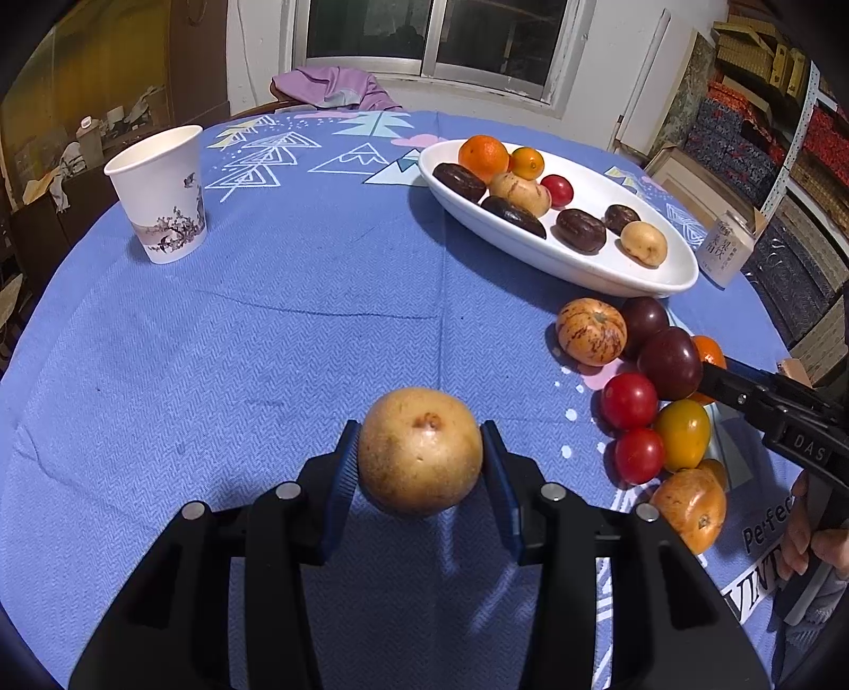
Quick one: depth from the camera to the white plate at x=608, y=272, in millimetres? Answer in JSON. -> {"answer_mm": 149}
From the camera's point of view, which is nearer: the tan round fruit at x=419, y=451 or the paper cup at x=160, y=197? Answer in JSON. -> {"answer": "tan round fruit"}
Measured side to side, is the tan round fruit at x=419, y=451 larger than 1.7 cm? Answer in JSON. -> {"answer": true}
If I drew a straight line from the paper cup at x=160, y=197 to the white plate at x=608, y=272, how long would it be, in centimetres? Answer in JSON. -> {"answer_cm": 26.5}
